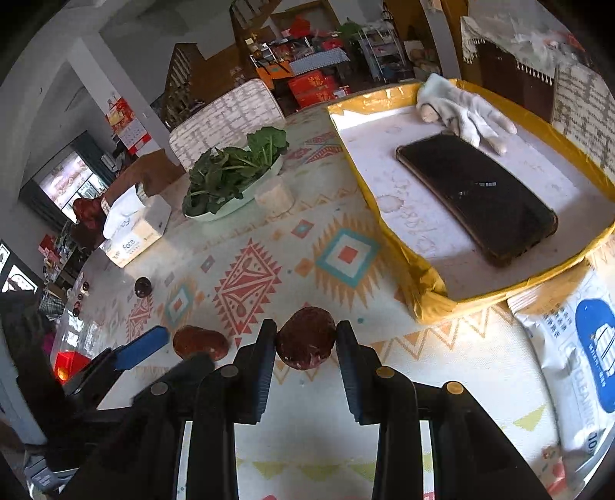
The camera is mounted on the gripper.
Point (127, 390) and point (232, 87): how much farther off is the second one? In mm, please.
about 2382 millimetres
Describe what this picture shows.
A black gripper holds a dark red, roundish item over a patterned tablecloth, with a bowl of leafy greens, a tissue box, and a yellow-edged tray holding a phone and a glove nearby.
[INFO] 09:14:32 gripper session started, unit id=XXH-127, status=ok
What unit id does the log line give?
XXH-127
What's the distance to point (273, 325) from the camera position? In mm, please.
about 114 millimetres
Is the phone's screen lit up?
No, the phone's screen is dark.
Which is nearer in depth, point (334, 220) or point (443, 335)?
point (443, 335)
